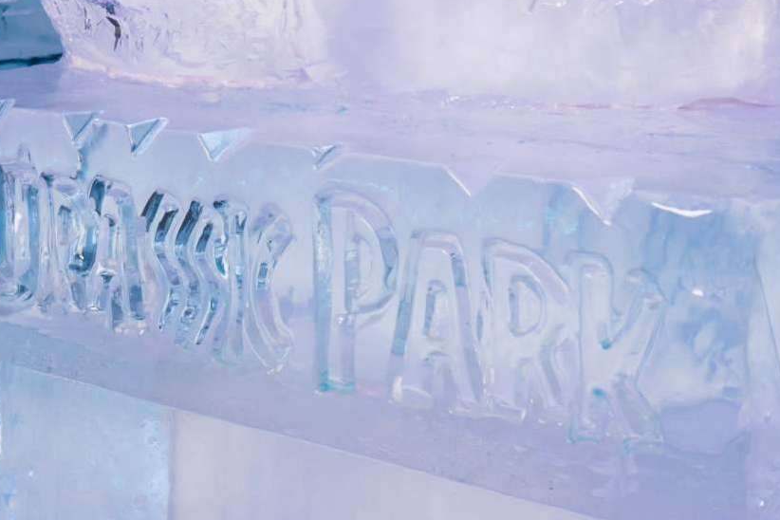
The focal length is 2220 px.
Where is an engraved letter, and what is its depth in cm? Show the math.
Position in the image: (348, 278)
Opposite edges: (338, 389), (358, 192)
Span in pixels = √((358 − 338)² + (389 − 192)²) = 198 px
Real span ≈ 15.9 cm
Distance = focal length × real span ÷ span in pixels = 2220 × 15.9 ÷ 198 = 178.3 cm
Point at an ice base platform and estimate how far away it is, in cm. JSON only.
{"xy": [512, 303], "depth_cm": 169.1}
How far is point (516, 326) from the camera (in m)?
1.688
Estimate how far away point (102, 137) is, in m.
1.968
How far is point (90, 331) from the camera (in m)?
1.975
